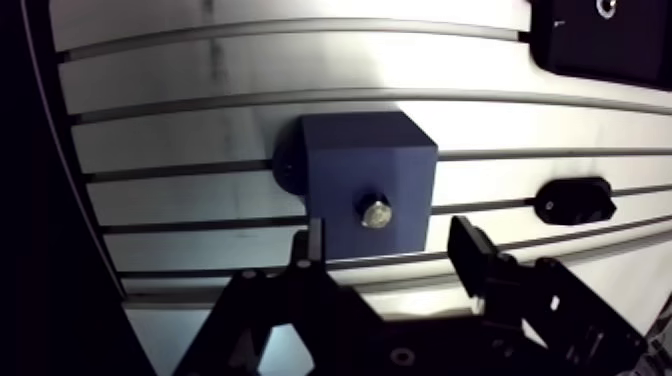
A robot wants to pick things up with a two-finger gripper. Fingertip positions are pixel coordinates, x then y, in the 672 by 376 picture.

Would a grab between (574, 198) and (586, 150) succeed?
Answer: No

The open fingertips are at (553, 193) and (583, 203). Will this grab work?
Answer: No

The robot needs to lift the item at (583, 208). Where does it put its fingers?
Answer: [[565, 229], [574, 164]]

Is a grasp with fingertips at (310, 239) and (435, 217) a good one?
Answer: Yes

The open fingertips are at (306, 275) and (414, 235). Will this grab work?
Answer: No

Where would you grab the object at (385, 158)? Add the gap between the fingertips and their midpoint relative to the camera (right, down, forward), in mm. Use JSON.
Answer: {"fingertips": [[322, 241], [436, 189]], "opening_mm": 84, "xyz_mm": [38, 16, 253]}

